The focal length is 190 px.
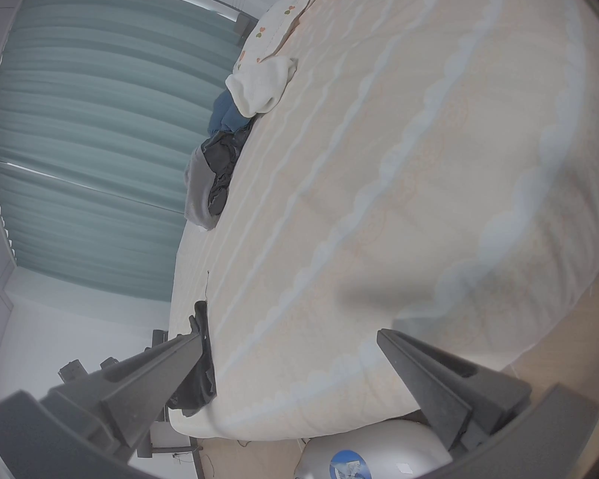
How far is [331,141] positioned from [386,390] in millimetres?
193

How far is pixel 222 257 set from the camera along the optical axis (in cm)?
36.9

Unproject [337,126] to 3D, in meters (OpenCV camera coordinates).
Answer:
(0.037, -0.105, 0.165)

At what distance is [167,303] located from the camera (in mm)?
2410

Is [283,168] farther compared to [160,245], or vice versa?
[160,245]

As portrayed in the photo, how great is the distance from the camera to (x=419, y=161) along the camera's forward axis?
98mm

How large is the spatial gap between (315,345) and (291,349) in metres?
0.029

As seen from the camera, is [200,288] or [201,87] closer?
[200,288]

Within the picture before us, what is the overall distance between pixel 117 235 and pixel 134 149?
3.224ft

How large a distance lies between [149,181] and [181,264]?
98.3 centimetres

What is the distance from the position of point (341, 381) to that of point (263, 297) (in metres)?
0.120

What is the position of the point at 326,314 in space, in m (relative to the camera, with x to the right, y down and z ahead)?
(0.020, 0.052, 0.130)

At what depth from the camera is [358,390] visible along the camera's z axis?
9.8 centimetres

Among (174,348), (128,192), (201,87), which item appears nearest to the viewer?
(174,348)

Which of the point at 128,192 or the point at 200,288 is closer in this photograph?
the point at 200,288

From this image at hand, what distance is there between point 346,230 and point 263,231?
13.1 centimetres

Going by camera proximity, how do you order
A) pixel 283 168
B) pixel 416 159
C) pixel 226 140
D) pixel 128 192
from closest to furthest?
pixel 416 159, pixel 283 168, pixel 226 140, pixel 128 192

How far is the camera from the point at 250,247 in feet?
0.865

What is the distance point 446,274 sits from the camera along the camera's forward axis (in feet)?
0.254

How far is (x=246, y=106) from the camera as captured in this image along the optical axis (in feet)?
1.122

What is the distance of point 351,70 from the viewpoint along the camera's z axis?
0.164 m

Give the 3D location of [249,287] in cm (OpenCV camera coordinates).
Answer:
(-6.4, 6.2, 23.9)

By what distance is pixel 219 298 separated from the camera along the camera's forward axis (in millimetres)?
331
